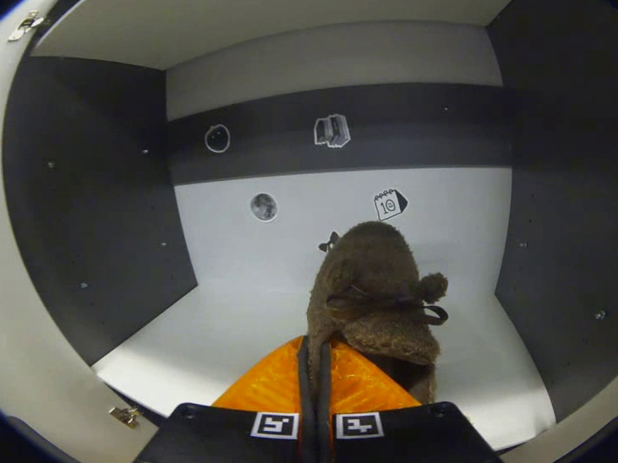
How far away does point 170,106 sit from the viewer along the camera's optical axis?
14.57 inches

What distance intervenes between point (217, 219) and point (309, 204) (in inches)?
6.16

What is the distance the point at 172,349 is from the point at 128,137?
0.344 meters

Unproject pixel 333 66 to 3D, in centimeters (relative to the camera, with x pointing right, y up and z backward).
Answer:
(3.1, 24.3, -28.9)

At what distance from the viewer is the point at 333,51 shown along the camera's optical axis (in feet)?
0.922

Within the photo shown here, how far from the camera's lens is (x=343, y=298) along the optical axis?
0.137 metres

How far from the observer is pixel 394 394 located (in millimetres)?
82

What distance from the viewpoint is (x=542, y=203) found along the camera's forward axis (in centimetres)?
20.2

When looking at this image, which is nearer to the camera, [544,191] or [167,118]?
[544,191]

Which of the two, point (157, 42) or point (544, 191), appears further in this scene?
point (157, 42)

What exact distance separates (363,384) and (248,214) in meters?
0.341

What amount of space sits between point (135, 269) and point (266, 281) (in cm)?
21.1

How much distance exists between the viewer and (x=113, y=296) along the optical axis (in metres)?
0.288

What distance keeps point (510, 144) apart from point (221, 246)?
465 millimetres

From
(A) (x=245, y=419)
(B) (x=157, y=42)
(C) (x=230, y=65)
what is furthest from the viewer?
(C) (x=230, y=65)

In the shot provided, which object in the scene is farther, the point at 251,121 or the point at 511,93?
the point at 251,121

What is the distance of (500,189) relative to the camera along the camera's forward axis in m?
0.285

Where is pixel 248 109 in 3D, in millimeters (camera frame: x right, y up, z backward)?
(-86, 196, -341)

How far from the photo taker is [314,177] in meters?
0.351

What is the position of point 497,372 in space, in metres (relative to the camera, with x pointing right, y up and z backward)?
(0.190, -0.165, -0.189)

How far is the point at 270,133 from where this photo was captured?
345 millimetres

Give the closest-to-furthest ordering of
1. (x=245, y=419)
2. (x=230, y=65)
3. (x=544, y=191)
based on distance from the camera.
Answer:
(x=245, y=419), (x=544, y=191), (x=230, y=65)

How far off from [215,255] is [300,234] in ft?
0.543
